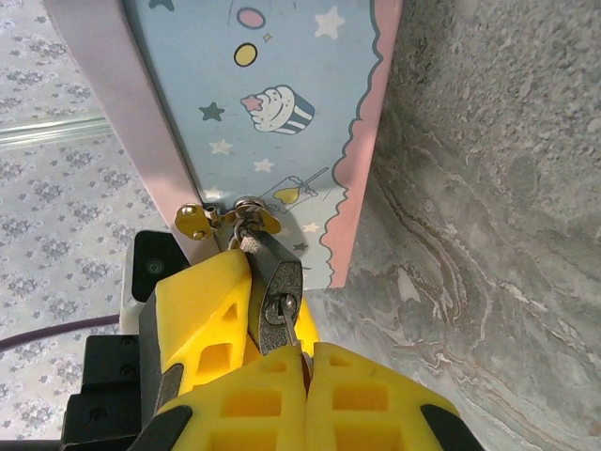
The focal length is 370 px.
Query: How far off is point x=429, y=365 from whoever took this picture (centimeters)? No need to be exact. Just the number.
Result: 18
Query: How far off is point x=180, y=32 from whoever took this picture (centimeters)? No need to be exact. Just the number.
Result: 9
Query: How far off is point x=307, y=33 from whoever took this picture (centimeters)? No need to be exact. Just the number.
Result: 9
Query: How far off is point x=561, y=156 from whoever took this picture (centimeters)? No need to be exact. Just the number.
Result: 9
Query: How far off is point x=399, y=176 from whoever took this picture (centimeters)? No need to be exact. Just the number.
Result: 17
